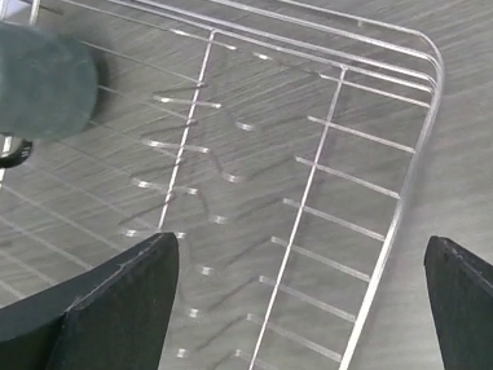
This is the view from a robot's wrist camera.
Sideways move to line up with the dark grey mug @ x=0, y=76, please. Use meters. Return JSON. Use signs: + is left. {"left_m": 0.210}
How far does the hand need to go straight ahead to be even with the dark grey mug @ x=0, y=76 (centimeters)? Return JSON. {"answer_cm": 19.6}
